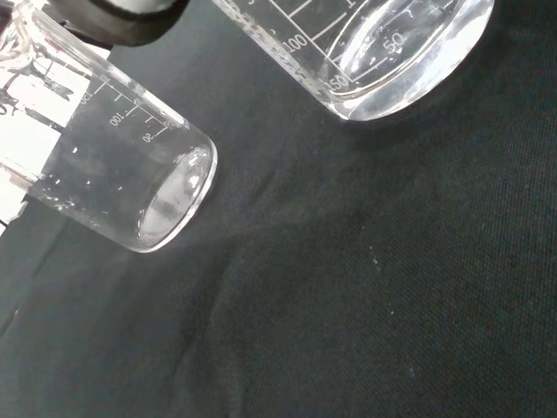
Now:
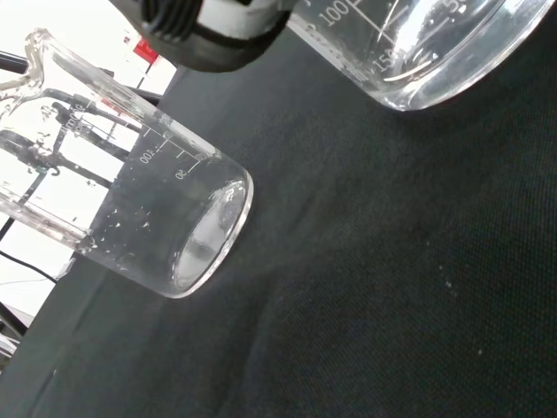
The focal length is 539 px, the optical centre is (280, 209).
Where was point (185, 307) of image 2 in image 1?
[152, 261]
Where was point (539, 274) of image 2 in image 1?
[438, 259]
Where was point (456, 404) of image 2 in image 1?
[373, 349]
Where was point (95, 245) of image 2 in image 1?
[72, 204]
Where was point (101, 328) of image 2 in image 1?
[65, 274]
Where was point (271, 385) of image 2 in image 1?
[233, 331]
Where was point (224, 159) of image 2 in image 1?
[192, 129]
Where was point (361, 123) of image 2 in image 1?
[317, 113]
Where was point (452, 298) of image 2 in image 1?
[376, 272]
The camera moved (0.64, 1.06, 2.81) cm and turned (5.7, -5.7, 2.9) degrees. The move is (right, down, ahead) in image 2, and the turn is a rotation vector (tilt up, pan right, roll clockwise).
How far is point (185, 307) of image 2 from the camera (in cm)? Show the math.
In image 1: (152, 261)
Lens distortion: small
Without the rotation = (152, 261) rotated by (-5.7, 5.7, -2.9) degrees = (210, 319)
Parallax in x = 210 − 185 = 25 px
Pixels from centre = 210 − 280 = -70 px
Depth = (focal length × move right − pixels from centre × move ahead) / parallax = (539 × 0.64 − (-70) × 2.81) / 25 = (344.96 − (-196.7)) / 25 = 541.66 / 25 = 21.7 cm
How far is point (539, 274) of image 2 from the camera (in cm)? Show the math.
In image 1: (438, 259)
Lens distortion: small
Without the rotation = (438, 259) rotated by (-5.7, 5.7, -2.9) degrees = (505, 307)
Parallax in x = 505 − 539 = -34 px
Pixels from centre = 505 − 280 = 225 px
Depth = (focal length × move right − pixels from centre × move ahead) / parallax = (539 × 0.64 − 225 × 2.81) / (-34) = (344.96 − 632.25) / (-34) = -287.29 / (-34) = 8.4 cm
